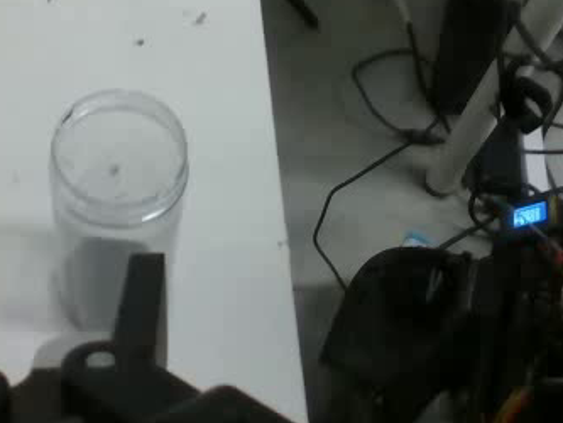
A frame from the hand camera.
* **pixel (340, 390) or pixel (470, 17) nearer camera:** pixel (340, 390)
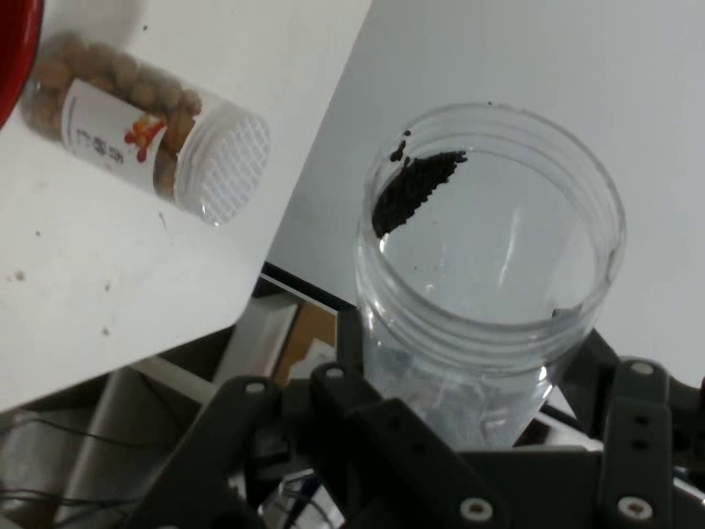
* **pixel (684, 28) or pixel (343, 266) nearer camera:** pixel (684, 28)
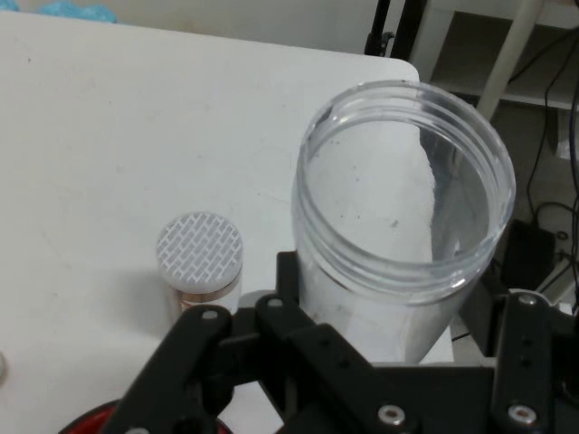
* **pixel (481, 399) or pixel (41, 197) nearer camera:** pixel (481, 399)
